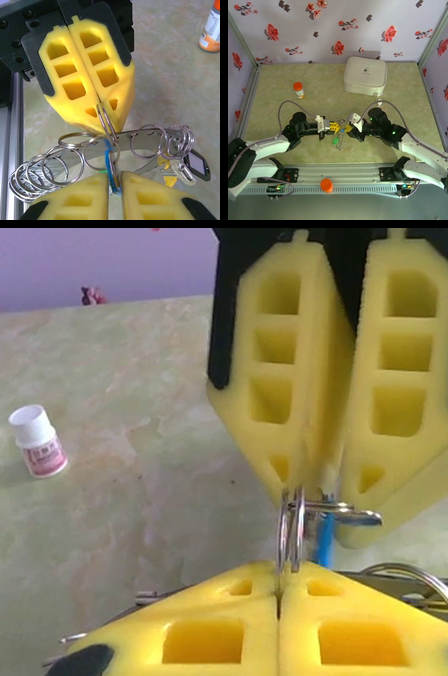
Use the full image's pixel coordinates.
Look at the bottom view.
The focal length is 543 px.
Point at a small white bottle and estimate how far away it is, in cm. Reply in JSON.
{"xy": [40, 442], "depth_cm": 39.6}
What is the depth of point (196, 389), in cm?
49.0
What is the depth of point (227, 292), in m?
0.12
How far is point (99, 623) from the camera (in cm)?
29.6
